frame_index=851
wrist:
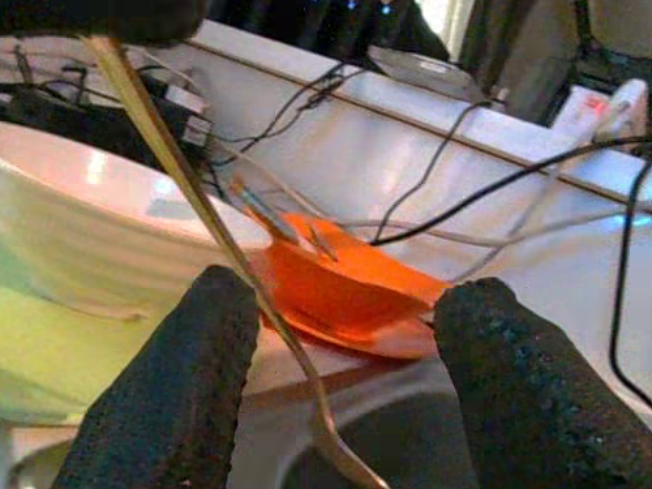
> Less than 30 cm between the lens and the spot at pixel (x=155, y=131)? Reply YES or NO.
YES.
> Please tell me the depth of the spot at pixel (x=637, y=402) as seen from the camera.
47.3 cm from the camera.
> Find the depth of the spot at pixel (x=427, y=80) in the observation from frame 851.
That's 57.1 cm.
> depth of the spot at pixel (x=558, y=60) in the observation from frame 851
Somewhere near 59.4 cm.
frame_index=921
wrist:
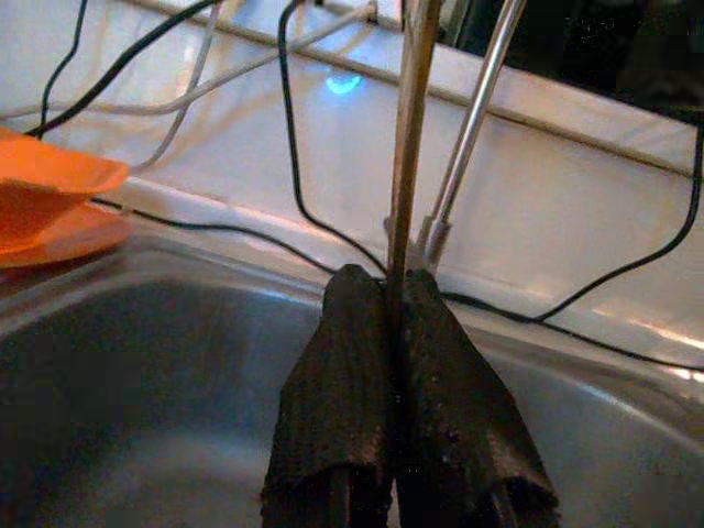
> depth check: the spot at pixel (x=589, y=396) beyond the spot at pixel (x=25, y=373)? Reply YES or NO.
YES.
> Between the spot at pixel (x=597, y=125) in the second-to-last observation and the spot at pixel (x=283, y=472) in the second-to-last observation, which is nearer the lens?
The spot at pixel (x=283, y=472) in the second-to-last observation is closest.
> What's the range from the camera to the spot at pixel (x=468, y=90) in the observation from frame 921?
Maybe 41.0 cm.
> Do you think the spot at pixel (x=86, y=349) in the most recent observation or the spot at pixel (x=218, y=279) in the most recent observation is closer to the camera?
The spot at pixel (x=86, y=349) in the most recent observation sits closer.
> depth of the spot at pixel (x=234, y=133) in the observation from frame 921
It's 43.9 cm away.
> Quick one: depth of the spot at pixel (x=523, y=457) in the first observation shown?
The camera is 6.9 cm from the spot at pixel (x=523, y=457) in the first observation shown.
